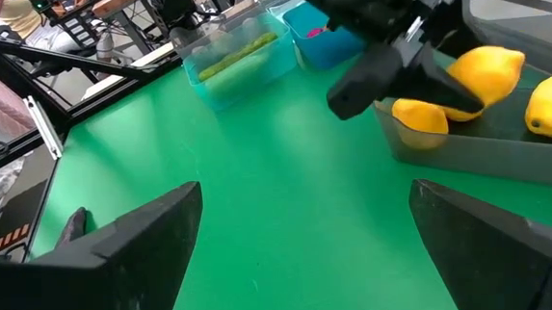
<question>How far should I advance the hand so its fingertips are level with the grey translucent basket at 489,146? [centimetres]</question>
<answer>15.3</answer>
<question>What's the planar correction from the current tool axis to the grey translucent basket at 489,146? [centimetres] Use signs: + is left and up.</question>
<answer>(-17.4, -3.8)</answer>
